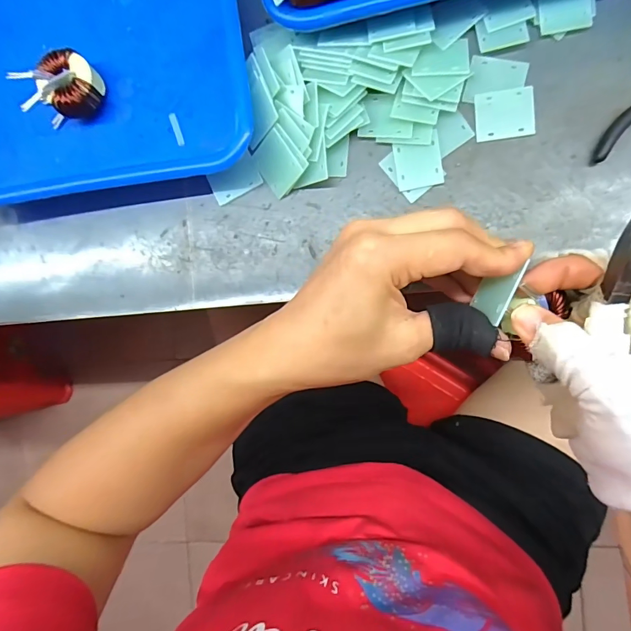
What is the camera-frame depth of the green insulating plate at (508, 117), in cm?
24.9
